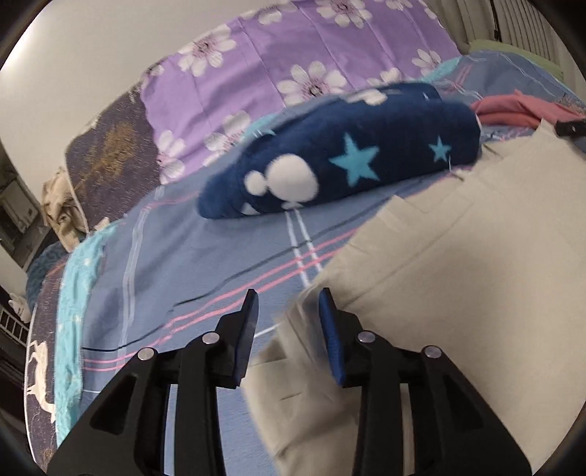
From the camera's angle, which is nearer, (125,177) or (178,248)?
(178,248)

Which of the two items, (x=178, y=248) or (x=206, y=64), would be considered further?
(x=206, y=64)

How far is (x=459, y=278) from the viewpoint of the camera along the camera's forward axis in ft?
0.380

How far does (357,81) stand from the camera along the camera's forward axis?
647mm

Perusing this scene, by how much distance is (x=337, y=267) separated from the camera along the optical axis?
6.38 inches

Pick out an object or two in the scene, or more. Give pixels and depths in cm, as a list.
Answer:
- purple pillow (256, 73): 64.0 cm

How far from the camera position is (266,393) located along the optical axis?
11.3 cm

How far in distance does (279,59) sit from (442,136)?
73.3 centimetres

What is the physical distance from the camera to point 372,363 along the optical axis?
63 millimetres

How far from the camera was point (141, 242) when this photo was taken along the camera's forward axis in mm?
369

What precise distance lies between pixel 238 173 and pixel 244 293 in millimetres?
169

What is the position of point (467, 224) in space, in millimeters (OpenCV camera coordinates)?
(137, -10, 133)

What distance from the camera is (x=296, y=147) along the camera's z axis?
25.6 cm

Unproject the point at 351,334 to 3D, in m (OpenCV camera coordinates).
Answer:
(0.024, 0.039, 0.081)

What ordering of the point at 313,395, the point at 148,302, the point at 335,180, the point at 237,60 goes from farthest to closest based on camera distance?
the point at 237,60
the point at 148,302
the point at 335,180
the point at 313,395

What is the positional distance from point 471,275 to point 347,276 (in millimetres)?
92

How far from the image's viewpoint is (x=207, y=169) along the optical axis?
534 millimetres

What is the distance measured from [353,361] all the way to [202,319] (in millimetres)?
171
